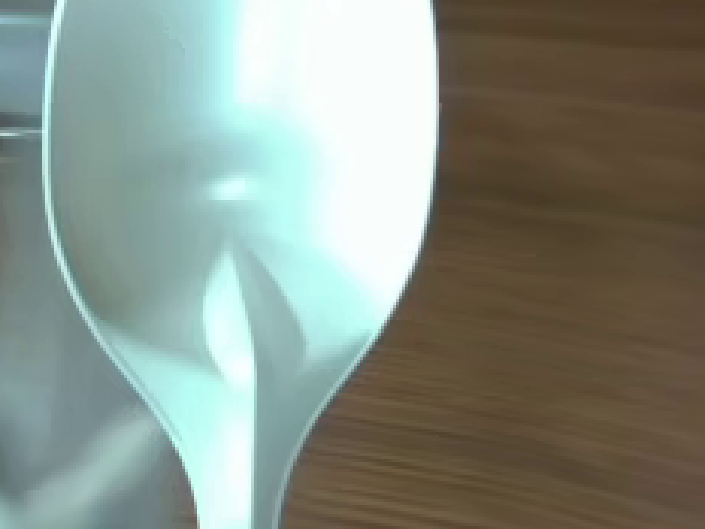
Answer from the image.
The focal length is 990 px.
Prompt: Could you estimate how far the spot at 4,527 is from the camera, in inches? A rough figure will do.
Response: 9 inches

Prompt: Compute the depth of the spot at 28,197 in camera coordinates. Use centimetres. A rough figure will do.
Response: 25 centimetres

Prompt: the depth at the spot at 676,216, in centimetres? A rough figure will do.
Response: 23 centimetres

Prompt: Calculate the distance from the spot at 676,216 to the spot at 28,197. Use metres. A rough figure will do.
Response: 0.16 metres

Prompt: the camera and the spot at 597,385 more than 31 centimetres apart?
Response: no

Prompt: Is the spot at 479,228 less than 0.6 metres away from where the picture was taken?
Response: yes

